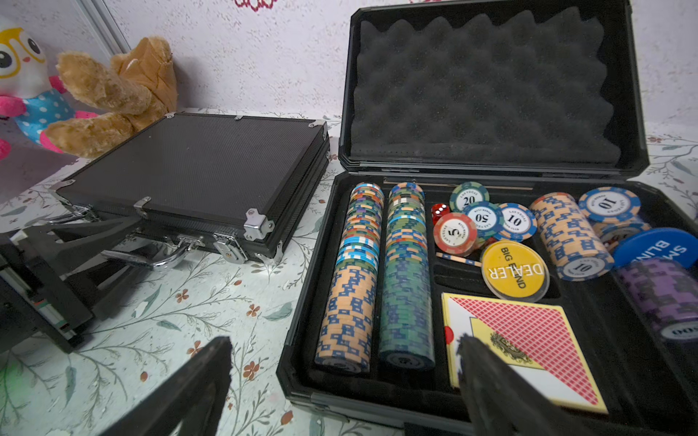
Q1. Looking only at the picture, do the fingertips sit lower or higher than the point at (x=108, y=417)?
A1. In the picture, the fingertips appear higher than the point at (x=108, y=417).

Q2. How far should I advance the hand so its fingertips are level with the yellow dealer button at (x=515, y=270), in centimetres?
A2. Roughly 10.6 centimetres ahead of the tips.

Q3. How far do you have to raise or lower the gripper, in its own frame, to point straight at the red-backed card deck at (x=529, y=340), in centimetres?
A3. The gripper's vertical error to the red-backed card deck at (x=529, y=340), expressed in its own frame, is 6.6 centimetres down.

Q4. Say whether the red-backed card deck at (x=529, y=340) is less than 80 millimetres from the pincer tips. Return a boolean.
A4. False

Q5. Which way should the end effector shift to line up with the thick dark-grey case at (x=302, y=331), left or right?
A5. I'm going with left.

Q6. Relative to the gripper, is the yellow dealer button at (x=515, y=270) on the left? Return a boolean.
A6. False

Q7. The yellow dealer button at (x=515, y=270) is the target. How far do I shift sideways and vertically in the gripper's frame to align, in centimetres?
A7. It's 14.4 centimetres to the right and 4.6 centimetres down.

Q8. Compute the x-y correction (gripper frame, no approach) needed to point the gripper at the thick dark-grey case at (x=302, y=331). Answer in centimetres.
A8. Aligning the claw with the thick dark-grey case at (x=302, y=331) in the gripper's own frame takes 3.3 centimetres to the left and 6.4 centimetres down.

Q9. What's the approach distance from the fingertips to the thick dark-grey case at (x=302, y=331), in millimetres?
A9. 61 millimetres from the fingertips.

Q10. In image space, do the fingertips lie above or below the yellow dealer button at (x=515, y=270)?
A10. The fingertips appear below the yellow dealer button at (x=515, y=270) in the photo.

